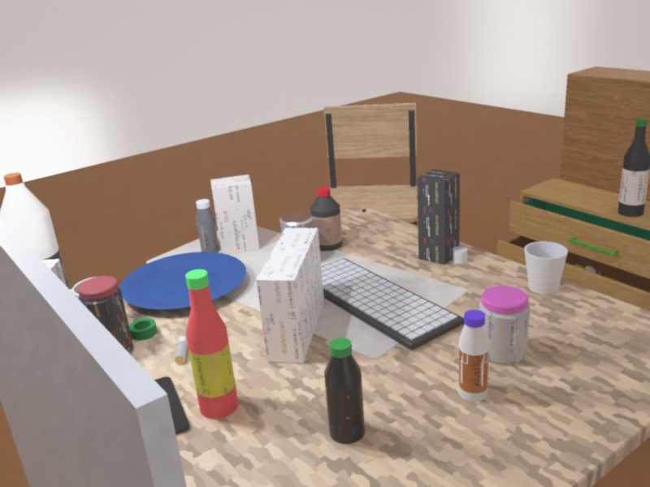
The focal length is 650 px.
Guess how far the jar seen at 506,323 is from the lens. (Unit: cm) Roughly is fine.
Approx. 103 centimeters
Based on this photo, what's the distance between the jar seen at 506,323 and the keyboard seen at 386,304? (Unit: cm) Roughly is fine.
Approx. 27 centimeters
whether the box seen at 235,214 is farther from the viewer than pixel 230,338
Yes
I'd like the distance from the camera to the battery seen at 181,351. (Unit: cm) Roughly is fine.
Approx. 114 centimeters
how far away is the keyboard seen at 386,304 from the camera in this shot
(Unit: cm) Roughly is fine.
Approx. 123 centimeters
